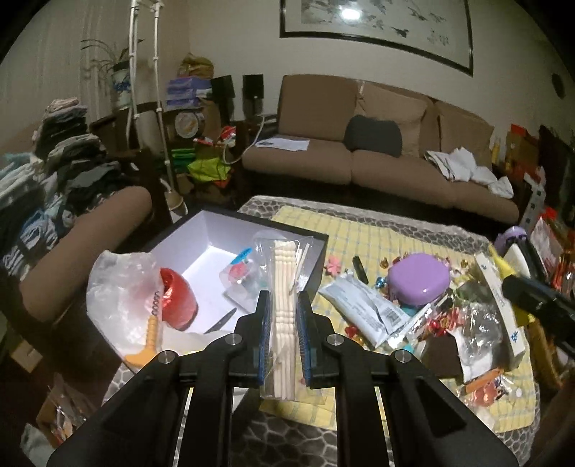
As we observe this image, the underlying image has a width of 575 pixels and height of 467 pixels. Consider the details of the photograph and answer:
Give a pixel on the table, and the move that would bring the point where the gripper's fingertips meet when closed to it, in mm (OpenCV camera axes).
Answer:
[359,223], offset (223, -78, 482)

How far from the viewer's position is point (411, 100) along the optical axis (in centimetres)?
116.1

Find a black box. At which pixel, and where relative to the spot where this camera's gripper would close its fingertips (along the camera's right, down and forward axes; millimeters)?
[319, 259], offset (56, -3, 201)

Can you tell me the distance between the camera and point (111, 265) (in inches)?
10.72

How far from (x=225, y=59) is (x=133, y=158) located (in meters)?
1.475

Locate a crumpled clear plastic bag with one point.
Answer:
(119, 287)

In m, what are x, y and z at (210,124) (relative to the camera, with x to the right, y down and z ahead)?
(-0.600, -0.948, 1.612)

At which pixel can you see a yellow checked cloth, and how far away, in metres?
[380,236], 0.560 metres

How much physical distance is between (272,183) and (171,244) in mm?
909

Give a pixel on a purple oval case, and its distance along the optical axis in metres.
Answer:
[418, 278], 0.361 metres

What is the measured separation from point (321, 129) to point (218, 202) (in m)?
0.912

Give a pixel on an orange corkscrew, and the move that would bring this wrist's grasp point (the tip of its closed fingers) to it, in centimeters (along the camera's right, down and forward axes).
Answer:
(149, 341), offset (-17.6, 10.1, 10.1)

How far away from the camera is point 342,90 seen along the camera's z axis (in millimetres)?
1298

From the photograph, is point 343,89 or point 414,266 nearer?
point 414,266

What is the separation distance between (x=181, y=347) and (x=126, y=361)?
83mm

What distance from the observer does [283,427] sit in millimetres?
219

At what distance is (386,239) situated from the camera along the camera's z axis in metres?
0.551

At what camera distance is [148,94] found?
4.045 ft

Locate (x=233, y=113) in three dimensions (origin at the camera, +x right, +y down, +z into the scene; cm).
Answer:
(-46.0, -116.1, 179.3)

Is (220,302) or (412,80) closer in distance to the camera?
(220,302)

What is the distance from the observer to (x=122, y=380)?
241mm

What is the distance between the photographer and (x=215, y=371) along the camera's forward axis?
61mm

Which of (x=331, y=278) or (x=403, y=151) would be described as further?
(x=403, y=151)
